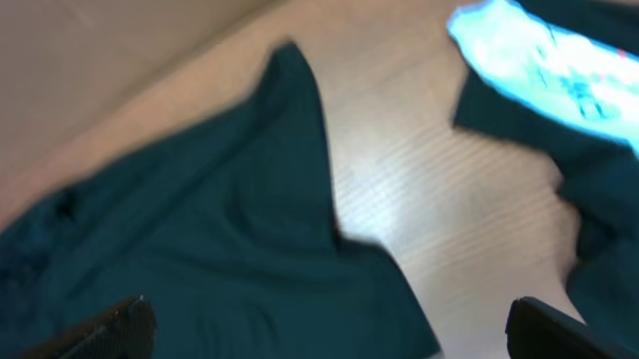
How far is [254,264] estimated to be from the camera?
477mm

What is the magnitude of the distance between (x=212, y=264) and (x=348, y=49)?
328 mm

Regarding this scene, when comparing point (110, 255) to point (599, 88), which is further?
point (110, 255)

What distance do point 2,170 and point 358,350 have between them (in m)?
0.579

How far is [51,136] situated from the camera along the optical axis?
0.563 metres

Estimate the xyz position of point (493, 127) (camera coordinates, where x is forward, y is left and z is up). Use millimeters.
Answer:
(424, -199, 59)

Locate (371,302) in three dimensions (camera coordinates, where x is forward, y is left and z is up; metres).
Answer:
(0.439, -0.061, -0.143)

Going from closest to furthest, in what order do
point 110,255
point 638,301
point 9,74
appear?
point 638,301 → point 9,74 → point 110,255

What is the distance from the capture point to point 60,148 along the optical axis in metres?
0.573

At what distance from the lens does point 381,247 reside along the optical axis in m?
0.446

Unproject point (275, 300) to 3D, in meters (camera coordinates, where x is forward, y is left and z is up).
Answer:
(0.465, 0.053, -0.148)

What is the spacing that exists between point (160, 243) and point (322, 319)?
0.238 metres

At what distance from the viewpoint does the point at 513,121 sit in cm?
41.5

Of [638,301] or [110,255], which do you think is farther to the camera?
[110,255]

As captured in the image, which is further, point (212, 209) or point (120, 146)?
point (120, 146)

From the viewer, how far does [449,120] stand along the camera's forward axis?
0.448 m

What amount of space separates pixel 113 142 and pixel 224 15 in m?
0.242

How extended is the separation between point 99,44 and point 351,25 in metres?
0.312

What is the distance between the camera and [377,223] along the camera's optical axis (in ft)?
1.482

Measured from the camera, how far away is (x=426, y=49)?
18.37 inches

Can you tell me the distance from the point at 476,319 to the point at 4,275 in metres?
0.632

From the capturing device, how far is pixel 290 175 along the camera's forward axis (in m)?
0.483

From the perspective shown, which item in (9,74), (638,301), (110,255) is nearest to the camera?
(638,301)
